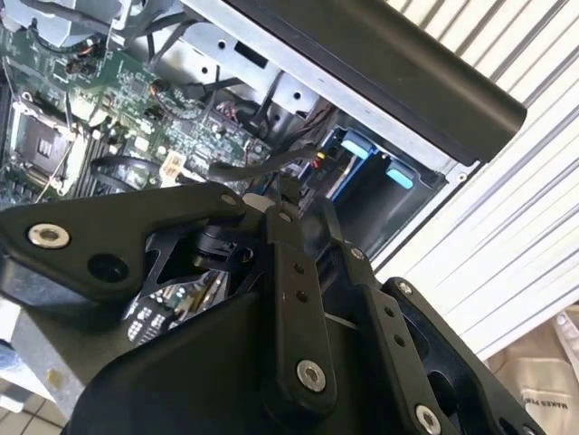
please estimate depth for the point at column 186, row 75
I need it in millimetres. Approximately 344 millimetres
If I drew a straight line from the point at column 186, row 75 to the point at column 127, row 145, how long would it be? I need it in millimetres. Approximately 100 millimetres
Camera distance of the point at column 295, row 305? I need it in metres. Approximately 0.078 metres
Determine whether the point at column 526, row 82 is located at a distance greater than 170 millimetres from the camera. Yes
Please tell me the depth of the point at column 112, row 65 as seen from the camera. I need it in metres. Approximately 0.339 metres
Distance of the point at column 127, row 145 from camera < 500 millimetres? Yes
